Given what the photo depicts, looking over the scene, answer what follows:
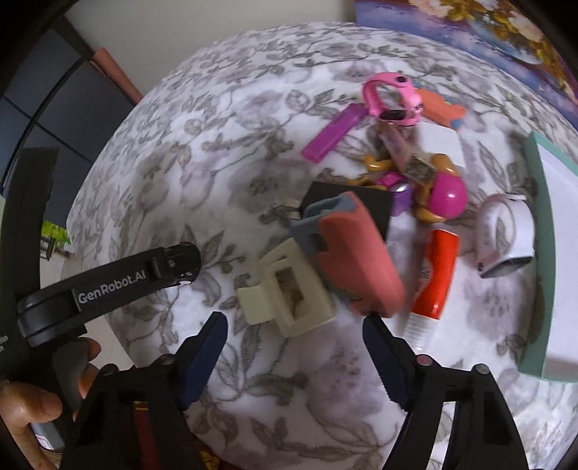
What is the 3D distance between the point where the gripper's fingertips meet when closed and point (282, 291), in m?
0.017

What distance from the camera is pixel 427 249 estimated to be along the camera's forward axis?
0.385ft

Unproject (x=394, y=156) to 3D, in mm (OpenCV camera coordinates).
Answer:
(65, -63, 122)

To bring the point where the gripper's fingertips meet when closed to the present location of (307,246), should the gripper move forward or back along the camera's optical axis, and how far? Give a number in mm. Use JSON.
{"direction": "back", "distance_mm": 21}

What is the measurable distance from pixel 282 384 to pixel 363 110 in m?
0.234

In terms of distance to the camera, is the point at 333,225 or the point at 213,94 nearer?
the point at 333,225

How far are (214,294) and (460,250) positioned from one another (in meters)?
0.185

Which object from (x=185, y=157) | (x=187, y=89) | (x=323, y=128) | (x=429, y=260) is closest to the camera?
(x=429, y=260)

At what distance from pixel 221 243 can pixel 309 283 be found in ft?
0.301

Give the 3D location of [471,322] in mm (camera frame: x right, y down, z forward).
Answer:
(120, 45, 109)

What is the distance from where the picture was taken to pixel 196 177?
0.676 ft

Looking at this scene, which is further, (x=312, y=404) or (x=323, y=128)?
(x=323, y=128)

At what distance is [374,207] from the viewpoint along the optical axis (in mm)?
107

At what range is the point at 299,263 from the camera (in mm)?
121

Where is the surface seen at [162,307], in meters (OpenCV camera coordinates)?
(-0.119, 0.048, 0.174)

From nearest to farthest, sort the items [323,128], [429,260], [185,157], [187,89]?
[429,260]
[323,128]
[185,157]
[187,89]

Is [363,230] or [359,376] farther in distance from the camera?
[359,376]

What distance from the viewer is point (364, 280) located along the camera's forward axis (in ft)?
0.327

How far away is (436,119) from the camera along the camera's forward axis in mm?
149

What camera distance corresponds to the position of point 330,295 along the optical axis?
140mm

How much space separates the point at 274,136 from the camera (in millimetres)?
193

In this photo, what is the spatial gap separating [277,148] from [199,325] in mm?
167

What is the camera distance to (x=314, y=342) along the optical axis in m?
0.134

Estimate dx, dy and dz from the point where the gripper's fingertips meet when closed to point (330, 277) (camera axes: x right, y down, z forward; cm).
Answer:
(1.8, -2.5, -1.6)

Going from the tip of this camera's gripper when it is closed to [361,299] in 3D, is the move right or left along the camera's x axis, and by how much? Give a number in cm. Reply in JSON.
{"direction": "right", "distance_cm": 3.5}

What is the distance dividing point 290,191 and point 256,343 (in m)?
0.116

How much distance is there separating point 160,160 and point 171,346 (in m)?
0.232
